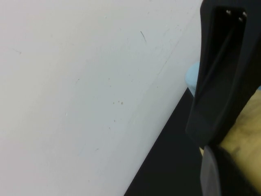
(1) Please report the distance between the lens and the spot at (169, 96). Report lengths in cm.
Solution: About 61.4 cm.
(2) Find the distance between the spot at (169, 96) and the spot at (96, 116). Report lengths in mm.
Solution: Straight line: 201 mm.
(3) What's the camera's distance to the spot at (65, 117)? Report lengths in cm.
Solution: Maybe 47.3 cm.
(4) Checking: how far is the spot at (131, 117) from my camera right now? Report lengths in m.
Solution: That's 0.560 m.
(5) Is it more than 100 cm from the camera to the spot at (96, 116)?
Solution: Nope
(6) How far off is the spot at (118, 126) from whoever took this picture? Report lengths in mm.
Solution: Looks like 544 mm.
